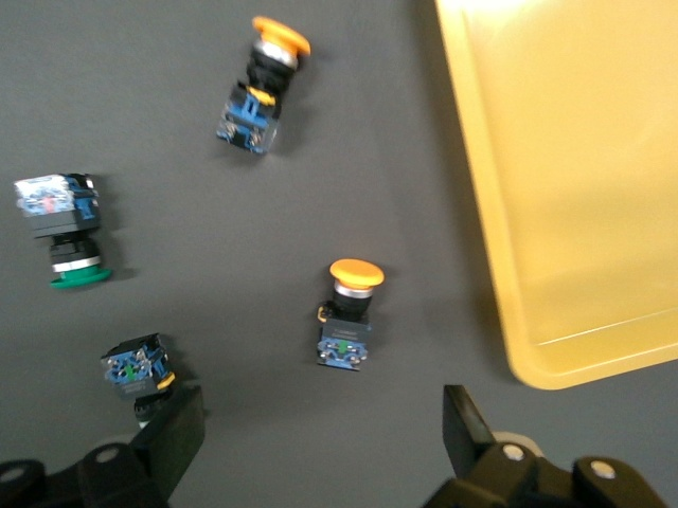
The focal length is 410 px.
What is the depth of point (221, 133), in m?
0.26
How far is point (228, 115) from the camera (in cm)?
25.7
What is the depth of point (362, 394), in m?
0.35
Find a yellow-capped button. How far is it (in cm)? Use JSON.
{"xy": [356, 274], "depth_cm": 28.9}
